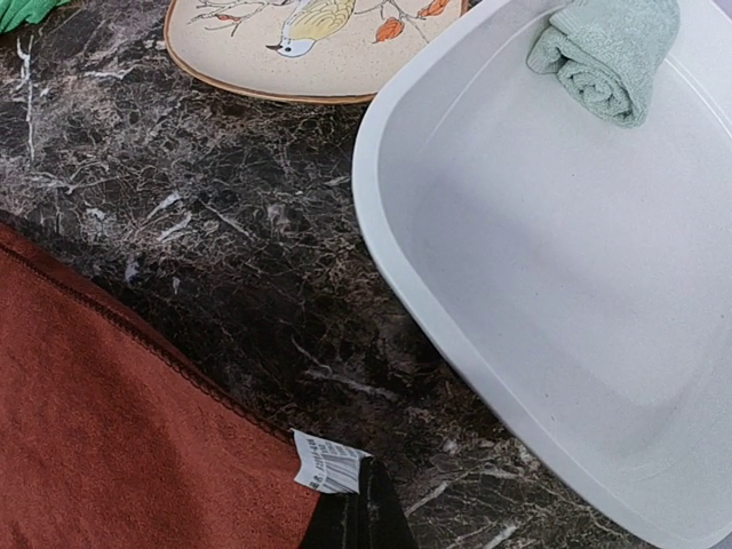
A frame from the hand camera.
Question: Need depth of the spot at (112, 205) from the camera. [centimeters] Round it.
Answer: 20 centimeters

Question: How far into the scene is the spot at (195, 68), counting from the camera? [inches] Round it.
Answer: 8 inches

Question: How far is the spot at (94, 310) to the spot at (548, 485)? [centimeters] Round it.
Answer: 26 centimeters

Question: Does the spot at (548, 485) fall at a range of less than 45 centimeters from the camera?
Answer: Yes

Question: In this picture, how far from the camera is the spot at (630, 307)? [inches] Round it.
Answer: 8 inches

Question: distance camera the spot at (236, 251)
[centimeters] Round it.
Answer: 20 centimeters

